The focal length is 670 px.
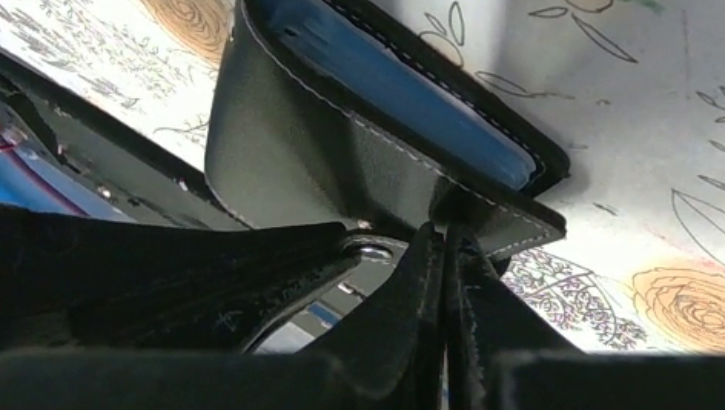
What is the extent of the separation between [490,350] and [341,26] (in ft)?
0.24

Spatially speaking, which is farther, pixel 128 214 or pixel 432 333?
pixel 128 214

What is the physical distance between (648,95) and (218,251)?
84 millimetres

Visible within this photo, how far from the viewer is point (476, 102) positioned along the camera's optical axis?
12.5 centimetres

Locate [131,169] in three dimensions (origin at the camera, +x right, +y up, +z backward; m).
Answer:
(-0.112, 0.018, -0.342)

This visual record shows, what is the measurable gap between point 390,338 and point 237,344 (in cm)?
5.0

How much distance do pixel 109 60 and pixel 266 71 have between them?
0.13m

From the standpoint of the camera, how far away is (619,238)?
0.449 ft

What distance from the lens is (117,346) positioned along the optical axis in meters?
0.11

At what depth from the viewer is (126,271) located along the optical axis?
0.12m

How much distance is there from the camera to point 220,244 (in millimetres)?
134

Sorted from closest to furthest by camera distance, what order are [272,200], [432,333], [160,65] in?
[432,333]
[272,200]
[160,65]

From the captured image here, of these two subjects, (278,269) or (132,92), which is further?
(132,92)

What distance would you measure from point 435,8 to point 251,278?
6.3 centimetres

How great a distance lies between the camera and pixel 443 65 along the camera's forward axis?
0.12m

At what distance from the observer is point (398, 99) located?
0.13m

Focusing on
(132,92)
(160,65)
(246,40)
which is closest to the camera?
(246,40)

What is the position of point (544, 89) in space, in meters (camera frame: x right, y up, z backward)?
(0.032, 0.020, -0.114)

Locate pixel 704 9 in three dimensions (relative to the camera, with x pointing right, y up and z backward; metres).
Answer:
(0.045, 0.026, -0.081)

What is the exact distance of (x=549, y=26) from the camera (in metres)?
0.10

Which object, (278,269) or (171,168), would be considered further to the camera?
(171,168)

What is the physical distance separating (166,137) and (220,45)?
0.347ft

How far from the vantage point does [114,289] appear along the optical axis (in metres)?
0.11
